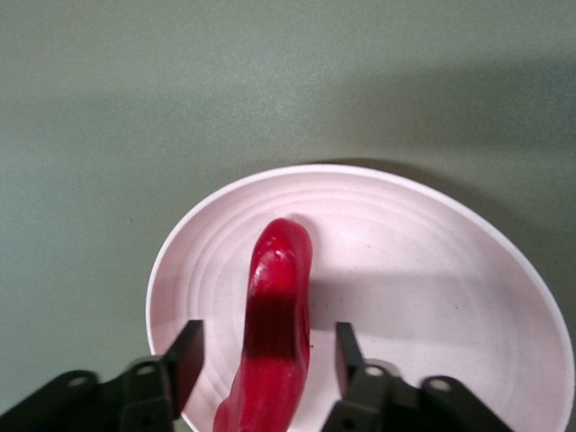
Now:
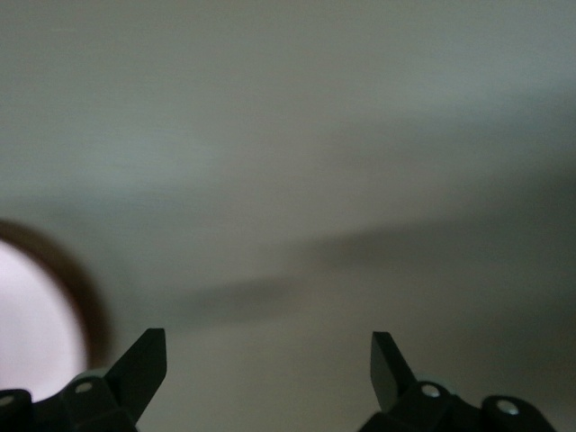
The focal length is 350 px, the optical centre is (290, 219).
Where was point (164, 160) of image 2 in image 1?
out of view
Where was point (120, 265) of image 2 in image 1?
out of view
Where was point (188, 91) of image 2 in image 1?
out of view
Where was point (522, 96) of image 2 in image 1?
out of view
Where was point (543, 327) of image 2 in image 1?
out of view
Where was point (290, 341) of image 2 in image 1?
out of view
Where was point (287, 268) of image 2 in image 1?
out of view
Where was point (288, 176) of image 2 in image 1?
out of view
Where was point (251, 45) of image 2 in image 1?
out of view
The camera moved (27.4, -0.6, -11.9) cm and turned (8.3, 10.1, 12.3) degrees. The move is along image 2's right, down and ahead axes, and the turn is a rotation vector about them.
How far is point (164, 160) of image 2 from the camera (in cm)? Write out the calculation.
Same point in image 1: out of view, so can't triangulate
Depth ≈ 26.2 cm
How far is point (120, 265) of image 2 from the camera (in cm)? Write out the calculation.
Same point in image 1: out of view, so can't triangulate
Depth ≈ 28.1 cm
